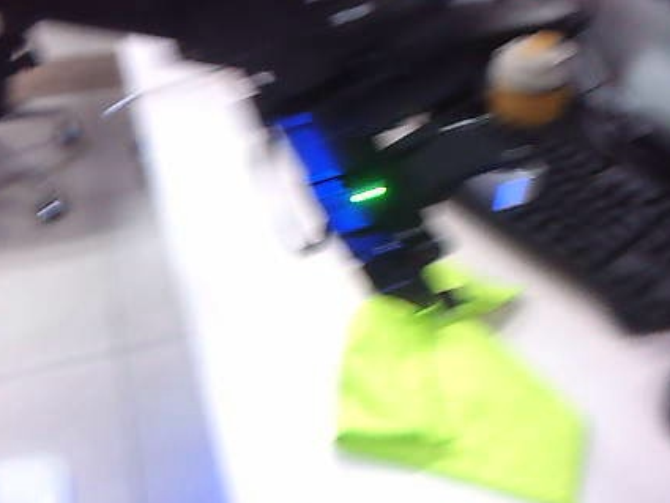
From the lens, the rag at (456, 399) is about 58.7 centimeters away.
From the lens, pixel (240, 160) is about 86.8 centimeters away.
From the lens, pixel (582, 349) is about 63.8 centimeters away.
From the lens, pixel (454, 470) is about 54.4 centimeters away.
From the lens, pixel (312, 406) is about 59.4 centimeters away.
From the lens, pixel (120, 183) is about 216.2 centimeters away.
